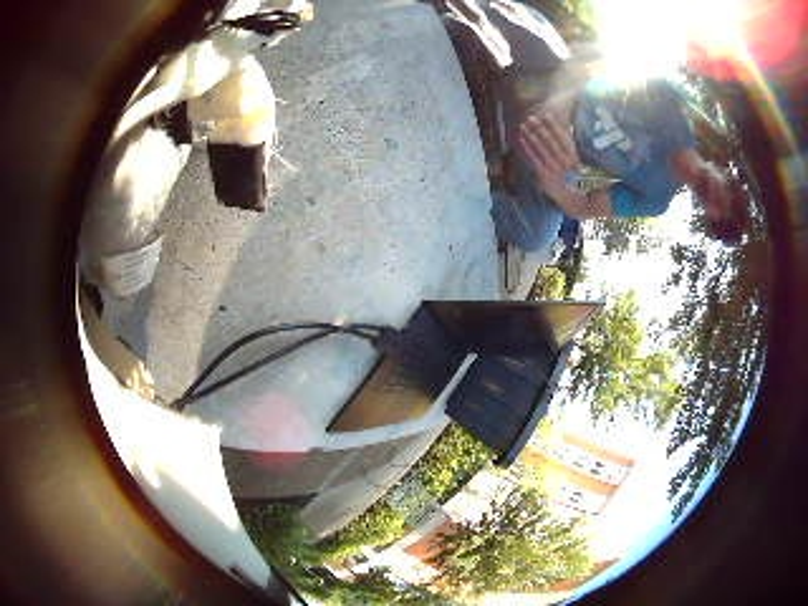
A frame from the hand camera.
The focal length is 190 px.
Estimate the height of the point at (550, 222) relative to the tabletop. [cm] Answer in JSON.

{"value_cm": 11.3}

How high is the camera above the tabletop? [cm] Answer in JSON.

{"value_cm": 15.8}

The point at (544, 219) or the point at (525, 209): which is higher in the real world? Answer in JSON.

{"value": "point at (544, 219)"}

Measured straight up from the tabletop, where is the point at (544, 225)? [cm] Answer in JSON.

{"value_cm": 9.7}

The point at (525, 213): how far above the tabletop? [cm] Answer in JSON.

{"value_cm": 3.5}

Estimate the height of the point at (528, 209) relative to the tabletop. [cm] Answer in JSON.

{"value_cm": 4.2}

